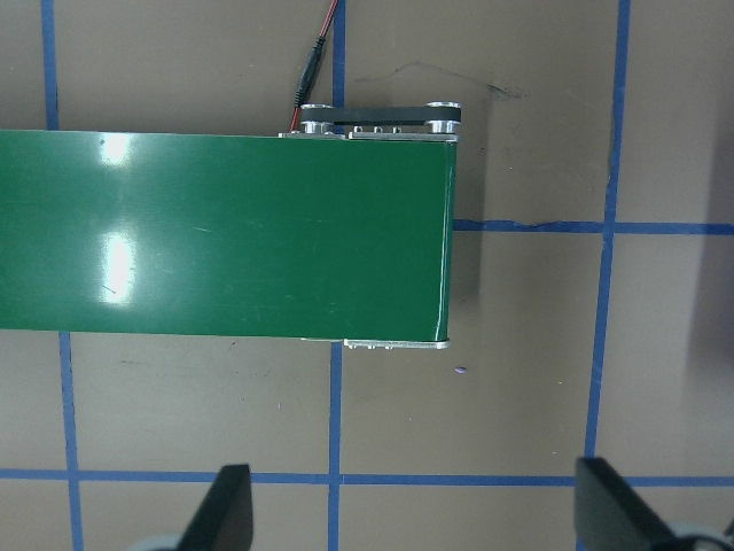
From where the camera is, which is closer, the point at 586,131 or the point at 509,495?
the point at 586,131

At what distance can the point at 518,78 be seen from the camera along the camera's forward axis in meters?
0.445

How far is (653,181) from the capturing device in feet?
1.508

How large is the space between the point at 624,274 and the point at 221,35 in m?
0.402

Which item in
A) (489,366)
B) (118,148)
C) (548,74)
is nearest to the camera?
(118,148)

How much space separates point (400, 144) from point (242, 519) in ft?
0.980

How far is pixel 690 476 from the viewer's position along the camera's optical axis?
502mm

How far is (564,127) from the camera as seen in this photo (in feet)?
1.483

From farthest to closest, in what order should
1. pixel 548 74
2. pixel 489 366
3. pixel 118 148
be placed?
1. pixel 489 366
2. pixel 548 74
3. pixel 118 148

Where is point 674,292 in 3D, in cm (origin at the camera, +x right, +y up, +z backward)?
(27.2, -1.6, -47.5)

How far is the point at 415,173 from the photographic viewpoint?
38.7 centimetres

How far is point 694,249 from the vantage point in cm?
46.9

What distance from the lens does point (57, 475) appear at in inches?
19.44

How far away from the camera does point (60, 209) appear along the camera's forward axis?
39.0 cm

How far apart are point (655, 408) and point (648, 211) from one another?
0.182 m

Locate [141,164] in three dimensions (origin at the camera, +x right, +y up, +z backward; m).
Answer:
(-0.168, 0.080, -0.387)

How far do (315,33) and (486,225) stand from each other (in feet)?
0.708

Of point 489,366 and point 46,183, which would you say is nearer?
point 46,183

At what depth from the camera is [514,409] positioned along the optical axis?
1.604ft

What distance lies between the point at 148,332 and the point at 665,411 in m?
0.459

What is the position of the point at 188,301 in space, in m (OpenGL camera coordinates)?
(-0.138, -0.020, -0.400)

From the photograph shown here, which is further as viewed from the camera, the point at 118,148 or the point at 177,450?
the point at 177,450

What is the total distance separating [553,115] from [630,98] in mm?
67
